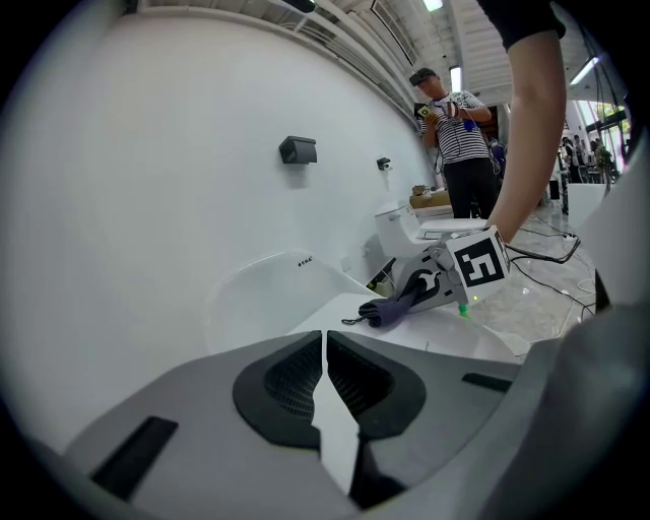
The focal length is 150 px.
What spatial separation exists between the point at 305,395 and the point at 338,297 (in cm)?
33.4

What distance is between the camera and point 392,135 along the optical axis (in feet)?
5.14

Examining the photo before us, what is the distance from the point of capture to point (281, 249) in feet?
2.19

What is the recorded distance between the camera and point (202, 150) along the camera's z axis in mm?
426

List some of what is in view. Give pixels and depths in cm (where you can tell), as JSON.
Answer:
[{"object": "cloth", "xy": [391, 308], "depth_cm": 24.1}, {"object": "person", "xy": [463, 137]}]

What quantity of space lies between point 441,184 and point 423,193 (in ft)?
5.86

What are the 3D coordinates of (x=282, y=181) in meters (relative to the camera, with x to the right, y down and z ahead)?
(-0.200, -0.366, 0.663)

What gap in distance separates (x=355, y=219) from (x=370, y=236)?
7.63 inches

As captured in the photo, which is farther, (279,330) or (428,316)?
(279,330)

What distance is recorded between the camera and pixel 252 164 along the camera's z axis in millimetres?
563

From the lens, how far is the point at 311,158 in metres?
0.66

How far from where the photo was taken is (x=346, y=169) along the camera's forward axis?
956 millimetres

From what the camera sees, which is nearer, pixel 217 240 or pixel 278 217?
pixel 217 240

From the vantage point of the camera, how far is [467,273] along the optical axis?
0.505 ft

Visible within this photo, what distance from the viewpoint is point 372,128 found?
4.045 ft

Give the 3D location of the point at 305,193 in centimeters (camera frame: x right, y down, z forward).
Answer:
(-10.4, -33.5, 74.5)

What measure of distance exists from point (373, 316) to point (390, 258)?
3.800ft

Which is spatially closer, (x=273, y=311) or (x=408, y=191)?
(x=273, y=311)
